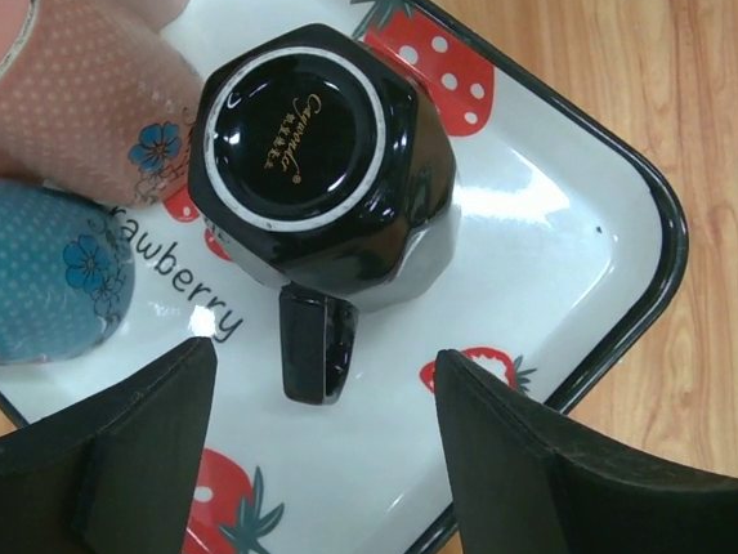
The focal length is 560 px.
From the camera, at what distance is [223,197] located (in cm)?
13.7

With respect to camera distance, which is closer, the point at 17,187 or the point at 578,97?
the point at 17,187

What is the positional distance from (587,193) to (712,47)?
7.8 centimetres

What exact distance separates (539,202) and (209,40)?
0.170 metres

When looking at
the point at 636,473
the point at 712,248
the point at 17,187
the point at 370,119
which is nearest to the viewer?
the point at 636,473

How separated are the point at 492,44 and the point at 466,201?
6.4cm

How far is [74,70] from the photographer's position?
175 mm

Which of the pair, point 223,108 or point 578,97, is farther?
point 578,97

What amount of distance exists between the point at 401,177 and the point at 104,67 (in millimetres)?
122

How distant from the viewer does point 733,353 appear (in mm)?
229

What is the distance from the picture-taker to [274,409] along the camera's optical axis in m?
0.247

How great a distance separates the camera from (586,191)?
0.767 feet

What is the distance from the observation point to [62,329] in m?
0.221

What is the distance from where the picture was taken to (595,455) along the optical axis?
79mm

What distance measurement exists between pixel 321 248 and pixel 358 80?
0.041 metres

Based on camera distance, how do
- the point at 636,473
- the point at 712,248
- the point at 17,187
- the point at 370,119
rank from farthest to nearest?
the point at 712,248
the point at 17,187
the point at 370,119
the point at 636,473

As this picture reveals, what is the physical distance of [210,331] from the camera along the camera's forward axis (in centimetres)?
25.3

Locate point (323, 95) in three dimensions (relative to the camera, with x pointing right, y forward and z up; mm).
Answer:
(-12, 138, 45)

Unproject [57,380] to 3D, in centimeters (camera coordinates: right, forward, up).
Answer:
(-15.4, 26.0, -5.1)

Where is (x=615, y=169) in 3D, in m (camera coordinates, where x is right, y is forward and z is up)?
(0.095, 0.225, 0.042)

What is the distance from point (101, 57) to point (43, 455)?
0.524ft

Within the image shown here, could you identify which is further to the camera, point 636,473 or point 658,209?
point 658,209

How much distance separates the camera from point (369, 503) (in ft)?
0.782
